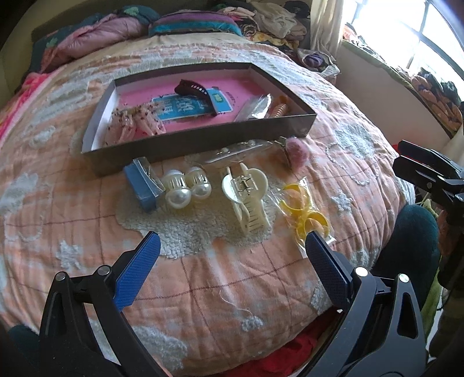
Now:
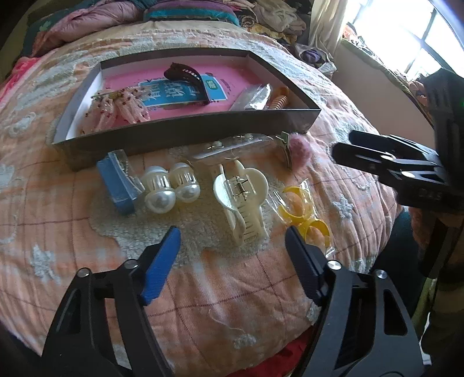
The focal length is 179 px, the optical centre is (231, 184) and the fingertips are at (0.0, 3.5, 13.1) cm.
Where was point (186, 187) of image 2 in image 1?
[199, 186]
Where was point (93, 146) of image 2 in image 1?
[118, 155]
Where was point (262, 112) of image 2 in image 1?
[263, 120]
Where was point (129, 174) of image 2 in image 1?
[151, 177]
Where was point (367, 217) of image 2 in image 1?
[367, 210]
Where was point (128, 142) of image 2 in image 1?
[147, 151]
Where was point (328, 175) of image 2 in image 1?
[327, 173]
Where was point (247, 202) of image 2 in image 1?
[250, 196]
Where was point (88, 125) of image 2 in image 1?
[111, 137]
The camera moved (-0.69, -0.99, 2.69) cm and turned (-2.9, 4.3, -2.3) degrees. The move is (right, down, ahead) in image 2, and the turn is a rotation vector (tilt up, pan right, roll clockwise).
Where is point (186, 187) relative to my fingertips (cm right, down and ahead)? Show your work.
Same point in image 1: (199, 186)
Lens distortion: small
Without the rotation = (199, 186) rotated by (2.9, -4.3, 2.3) degrees = (185, 175)
Shift in y = 175 - 187 = -12 px
Pixels from centre = 175 - 184 = -9 px
Depth = (focal length · move down - pixels from centre · move ahead) / shift = (179 · (-0.99) - (-9) · 2.69) / (-12) = (-177.21 - (-24.21)) / (-12) = -153 / (-12) = 12.8 cm
Right of the camera = (x - centre x) · depth / focal length = (186 - 231) · 12.8 / 179 = -3.2 cm
Down from the camera = (y - centre y) · depth / focal length = (187 - 184) · 12.8 / 179 = 0.2 cm
Offset = (right, down, depth) - fingertips = (-3.2, 0.2, 12.8) - (0.0, 3.5, 13.1) = (-3.2, -3.3, -0.3) cm
Between the fingers? no
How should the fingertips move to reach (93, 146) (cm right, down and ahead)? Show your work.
Same point in image 1: (118, 155)
Lens distortion: too large to triangulate
Depth ≈ 11.8 cm
Right of the camera ≈ -11.9 cm
Down from the camera ≈ -3.3 cm
Offset = (right, down, depth) - fingertips = (-11.9, -3.3, 11.8) - (0.0, 3.5, 13.1) = (-11.9, -6.8, -1.3) cm
Between the fingers? no
